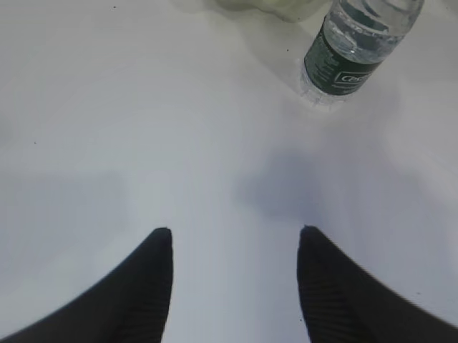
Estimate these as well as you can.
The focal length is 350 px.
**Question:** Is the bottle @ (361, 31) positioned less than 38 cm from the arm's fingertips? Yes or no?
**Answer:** Yes.

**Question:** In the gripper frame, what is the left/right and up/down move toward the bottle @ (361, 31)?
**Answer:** Right: 9.2 cm and up: 6.8 cm.

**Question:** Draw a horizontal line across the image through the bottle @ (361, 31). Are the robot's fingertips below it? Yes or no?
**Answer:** Yes.

